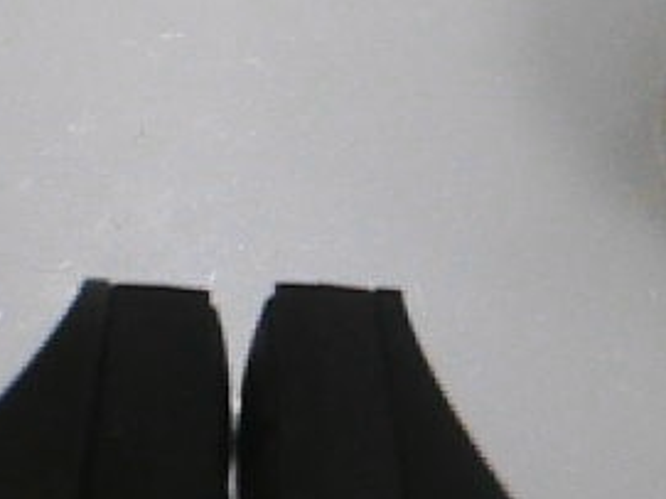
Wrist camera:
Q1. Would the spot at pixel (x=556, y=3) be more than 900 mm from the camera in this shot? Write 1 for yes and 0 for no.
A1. 0

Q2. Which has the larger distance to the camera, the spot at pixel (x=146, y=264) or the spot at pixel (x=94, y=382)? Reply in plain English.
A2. Between the spot at pixel (x=146, y=264) and the spot at pixel (x=94, y=382), the greater distance from the camera belongs to the spot at pixel (x=146, y=264).

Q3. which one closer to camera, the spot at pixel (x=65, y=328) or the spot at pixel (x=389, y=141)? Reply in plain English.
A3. Between the spot at pixel (x=389, y=141) and the spot at pixel (x=65, y=328), the nearer to the camera turns out to be the spot at pixel (x=65, y=328).

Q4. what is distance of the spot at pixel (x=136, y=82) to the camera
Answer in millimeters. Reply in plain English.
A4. Along the camera's viewing axis, the spot at pixel (x=136, y=82) is 475 mm out.

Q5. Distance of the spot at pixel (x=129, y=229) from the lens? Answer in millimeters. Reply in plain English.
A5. From where the picture was taken, the spot at pixel (x=129, y=229) is about 429 mm away.

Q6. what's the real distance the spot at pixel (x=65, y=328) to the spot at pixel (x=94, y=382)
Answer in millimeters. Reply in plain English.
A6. The segment joining the spot at pixel (x=65, y=328) and the spot at pixel (x=94, y=382) has a length of 10 mm.

